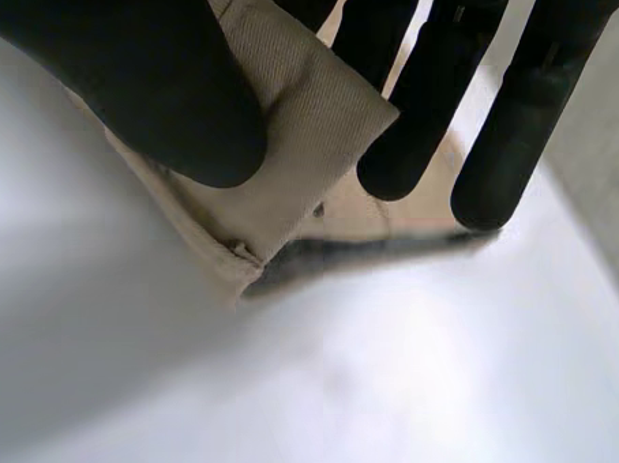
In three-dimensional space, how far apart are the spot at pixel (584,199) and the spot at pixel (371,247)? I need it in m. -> Approximately 0.434 m.
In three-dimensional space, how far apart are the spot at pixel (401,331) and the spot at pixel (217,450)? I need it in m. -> Approximately 0.135 m.
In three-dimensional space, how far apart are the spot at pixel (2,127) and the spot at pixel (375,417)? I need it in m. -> Approximately 0.206 m.
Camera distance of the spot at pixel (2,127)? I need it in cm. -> Approximately 20.7 cm.
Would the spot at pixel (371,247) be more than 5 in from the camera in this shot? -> Yes.
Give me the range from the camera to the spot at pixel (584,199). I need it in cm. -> Approximately 63.7 cm.
